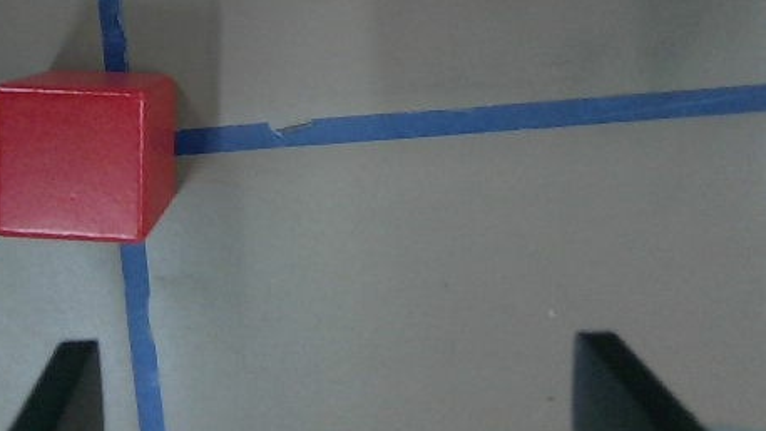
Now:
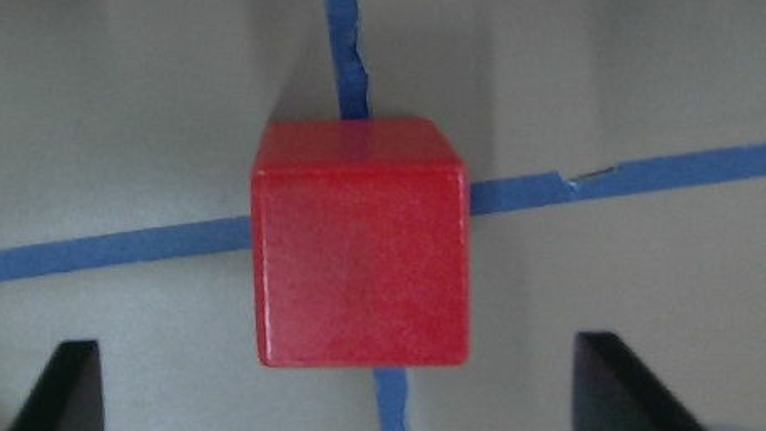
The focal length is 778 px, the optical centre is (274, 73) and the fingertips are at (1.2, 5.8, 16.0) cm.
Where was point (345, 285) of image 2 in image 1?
[52, 175]
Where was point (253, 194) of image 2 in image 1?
out of view
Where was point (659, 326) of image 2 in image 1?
[339, 249]
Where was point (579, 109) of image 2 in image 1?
[285, 76]
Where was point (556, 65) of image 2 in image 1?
[268, 42]
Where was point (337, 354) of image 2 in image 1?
[45, 227]
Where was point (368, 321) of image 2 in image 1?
[67, 203]
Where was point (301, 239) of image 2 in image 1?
[24, 140]
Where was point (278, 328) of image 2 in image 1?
[4, 205]
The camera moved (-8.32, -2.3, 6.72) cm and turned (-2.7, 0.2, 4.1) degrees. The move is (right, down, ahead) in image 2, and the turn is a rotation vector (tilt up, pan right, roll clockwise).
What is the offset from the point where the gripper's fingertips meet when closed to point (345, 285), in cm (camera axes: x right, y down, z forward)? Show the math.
Match in image 1: (52, 175)
Lens distortion: small
Corrected for the turn = (52, 175) rotated by (2.7, -0.2, -4.1) degrees = (57, 154)
Parallax in x = 57 − 345 = -288 px
Pixels from centre = 57 − 274 = -217 px
Depth = (focal length × move right − pixels from centre × move ahead) / parallax = (778 × (-8.32) − (-217) × 6.72) / (-288) = (-6472.96 − (-1458.24)) / (-288) = -5014.72 / (-288) = 17.4 cm
Right of the camera = (x − centre x) × depth / focal length = (345 − 274) × 17.4 / 778 = 1.6 cm
Down from the camera = (y − centre y) × depth / focal length = (285 − 73) × 17.4 / 778 = 4.7 cm
Offset = (right, down, depth) − fingertips = (1.6, 4.7, 17.4) − (1.2, 5.8, 16.0) = (0.4, -1.1, 1.4) cm
Between the fingers? maybe
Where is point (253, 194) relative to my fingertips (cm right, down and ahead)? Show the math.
Match in image 1: out of view, so can't triangulate
Estimated depth ≈ 17.7 cm
Right of the camera = (x − centre x) × depth / focal length = (253 − 274) × 17.7 / 778 = -0.5 cm
Down from the camera = (y − centre y) × depth / focal length = (194 − 73) × 17.7 / 778 = 2.8 cm
Offset = (right, down, depth) − fingertips = (-0.5, 2.8, 17.7) − (1.2, 5.8, 16.0) = (-1.7, -3.0, 1.7) cm
Between the fingers? no
